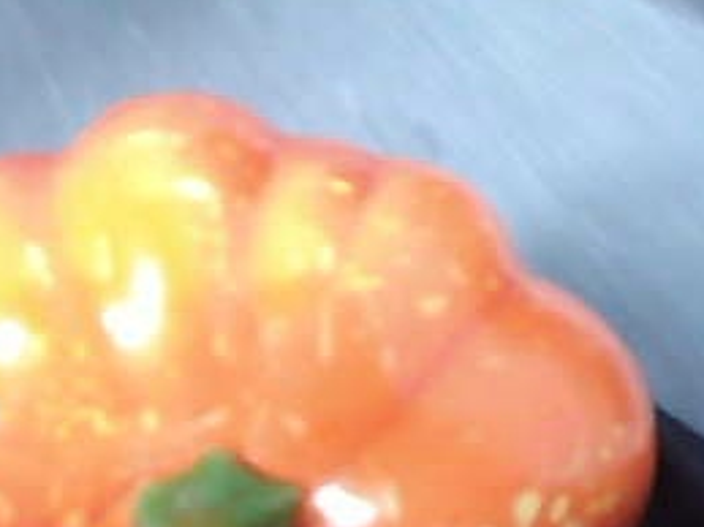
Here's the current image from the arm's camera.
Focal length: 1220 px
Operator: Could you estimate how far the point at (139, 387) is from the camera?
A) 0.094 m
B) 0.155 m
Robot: A)
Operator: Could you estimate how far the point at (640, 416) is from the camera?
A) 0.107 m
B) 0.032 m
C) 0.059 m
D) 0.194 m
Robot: A)
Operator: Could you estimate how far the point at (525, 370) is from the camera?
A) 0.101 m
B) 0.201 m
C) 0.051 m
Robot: A)
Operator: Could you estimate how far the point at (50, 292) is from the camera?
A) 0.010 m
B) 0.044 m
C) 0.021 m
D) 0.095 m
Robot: D)
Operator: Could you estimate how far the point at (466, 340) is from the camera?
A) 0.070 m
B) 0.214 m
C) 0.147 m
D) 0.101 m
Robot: D)
